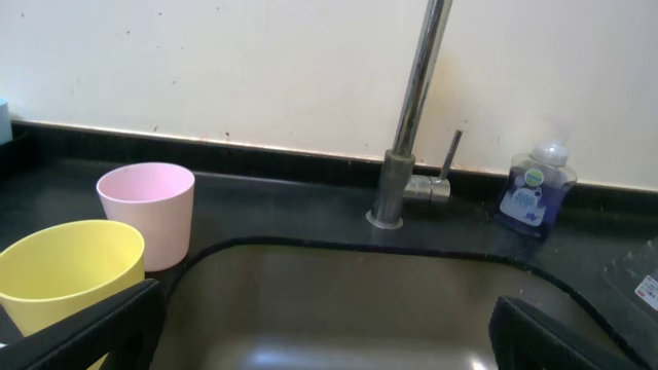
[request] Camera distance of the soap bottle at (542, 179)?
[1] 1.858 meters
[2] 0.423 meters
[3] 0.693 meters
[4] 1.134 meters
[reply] 2
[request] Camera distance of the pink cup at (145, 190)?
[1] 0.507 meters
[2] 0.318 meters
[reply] 2
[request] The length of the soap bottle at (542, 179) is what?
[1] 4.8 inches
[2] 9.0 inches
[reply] 1
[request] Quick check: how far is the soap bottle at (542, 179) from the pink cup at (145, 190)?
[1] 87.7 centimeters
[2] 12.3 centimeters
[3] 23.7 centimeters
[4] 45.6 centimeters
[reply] 4
